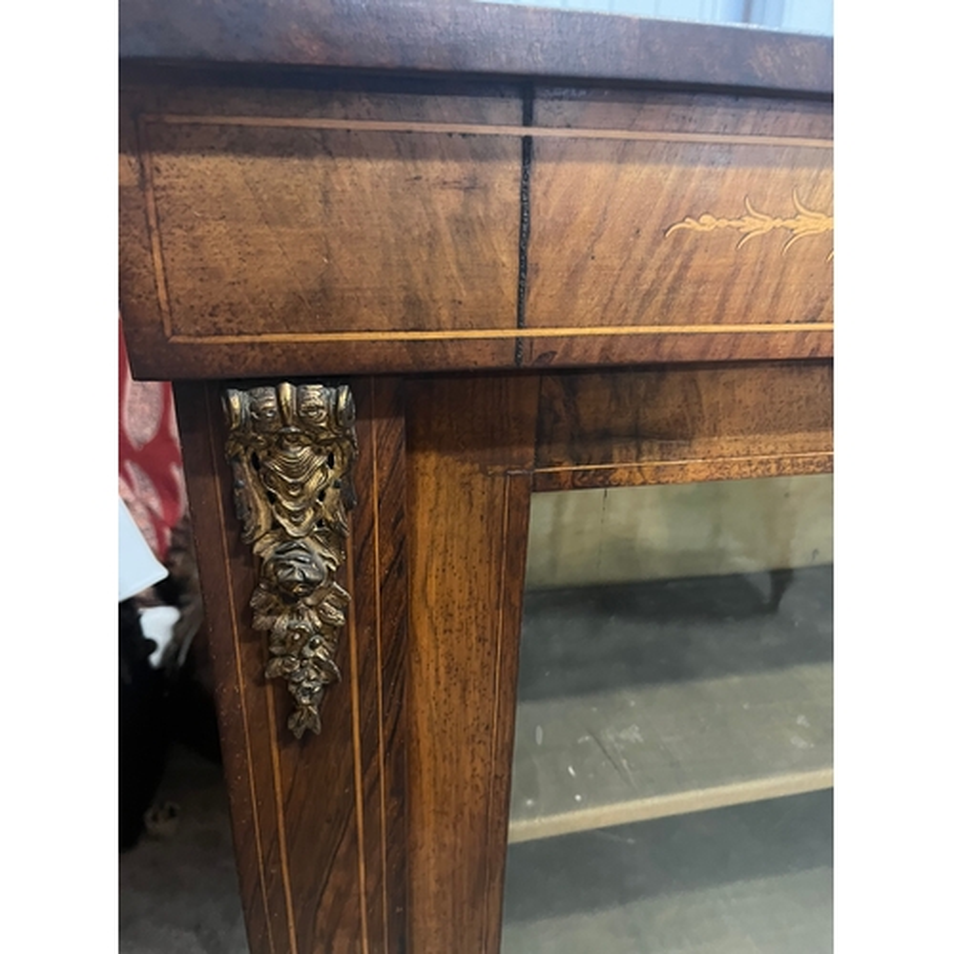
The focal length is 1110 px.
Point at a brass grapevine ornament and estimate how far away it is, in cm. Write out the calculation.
Pixel: (294, 525)
Edge pixels: (287, 384), (313, 731)
Apparent size = √((313 − 287)² + (731 − 384)²) = 348 px
True size ≈ 14.5 cm
Distance from the camera = focal length × true size ÷ apparent size = 1110 × 14.5 ÷ 348 = 46.2 cm
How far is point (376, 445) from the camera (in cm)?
46.9
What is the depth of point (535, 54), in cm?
41.8
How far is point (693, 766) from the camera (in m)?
0.656
